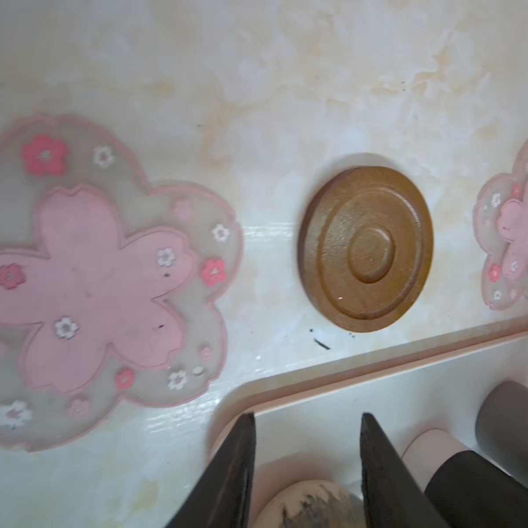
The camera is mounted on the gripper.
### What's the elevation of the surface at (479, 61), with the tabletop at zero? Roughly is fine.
It's 0cm up.

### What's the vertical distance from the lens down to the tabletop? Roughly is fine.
The camera is at 18cm.

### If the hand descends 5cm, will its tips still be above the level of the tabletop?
yes

